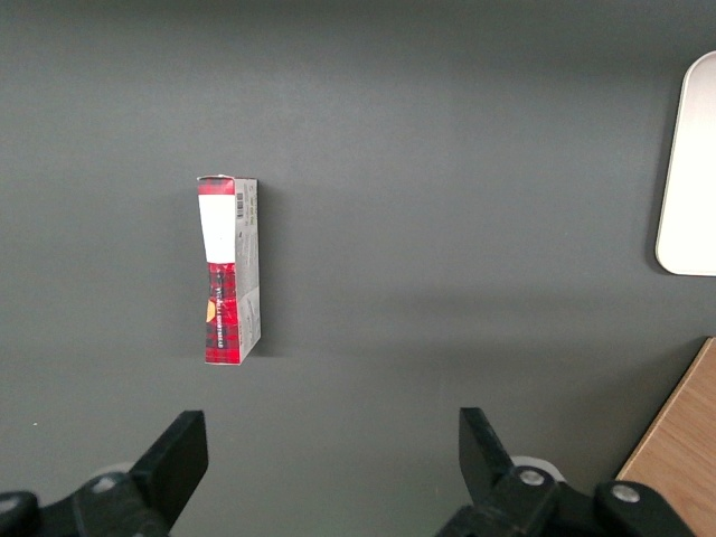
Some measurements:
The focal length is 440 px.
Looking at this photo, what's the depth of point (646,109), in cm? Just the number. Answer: 51.6
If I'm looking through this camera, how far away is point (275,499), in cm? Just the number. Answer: 62.5
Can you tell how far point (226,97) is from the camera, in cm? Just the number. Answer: 51.5
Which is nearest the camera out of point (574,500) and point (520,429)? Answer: point (574,500)
